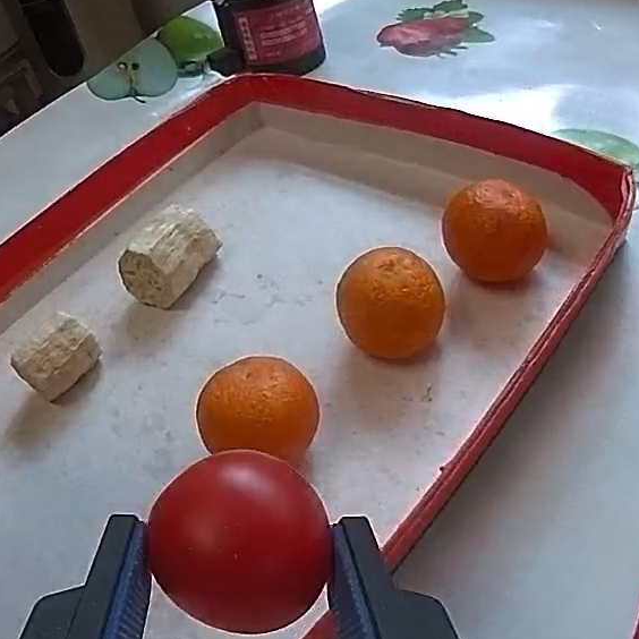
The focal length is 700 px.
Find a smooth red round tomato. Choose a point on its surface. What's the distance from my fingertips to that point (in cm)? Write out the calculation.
Where the fingertips would meet: at (239, 548), depth ~ 12.9 cm
Smooth red round tomato: at (237, 535), depth ~ 10.9 cm
Ahead = object depth - fingertip depth = 10.9 - 12.9 = -2.0 cm
Right of the fingertips ~ -0.1 cm
Down from the fingertips ~ -0.8 cm
Straight-line distance = sqrt(ahead**2 + right**2 + down**2) = sqrt((-2.0)**2 + (-0.1)**2 + (-0.8)**2) = 2.2 cm
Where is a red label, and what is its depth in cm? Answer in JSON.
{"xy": [274, 33], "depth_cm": 36.3}
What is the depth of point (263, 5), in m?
0.351
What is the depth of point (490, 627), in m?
0.159
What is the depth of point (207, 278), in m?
0.274
